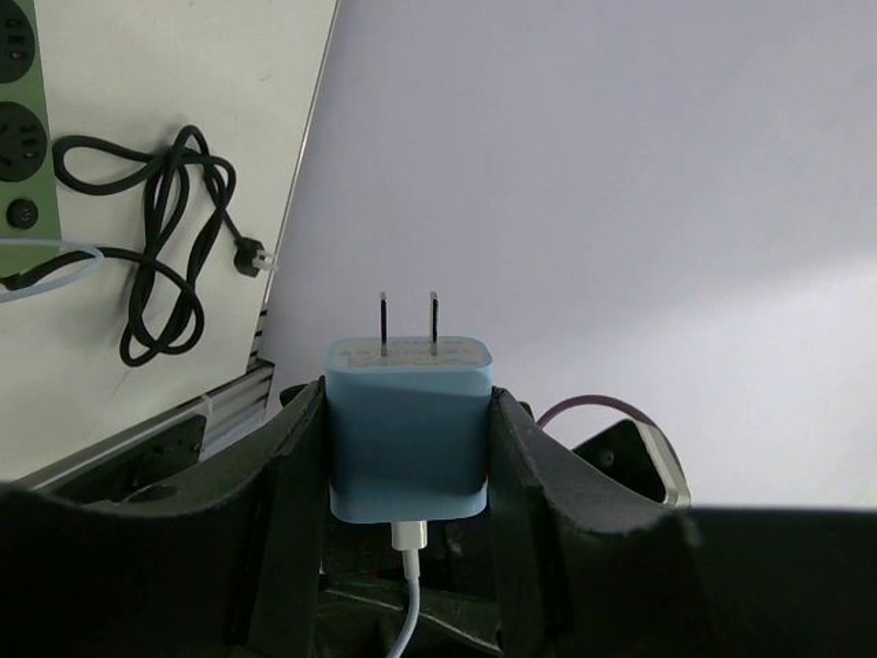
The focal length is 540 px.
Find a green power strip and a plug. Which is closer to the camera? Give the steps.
Green power strip: at (29, 199), depth ≈ 26.7 cm
Plug: at (409, 398), depth ≈ 12.7 cm
Depths: 12.7 < 26.7
Closer to the camera: plug
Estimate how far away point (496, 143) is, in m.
0.688
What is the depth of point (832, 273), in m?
0.664
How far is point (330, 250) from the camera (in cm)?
73.5
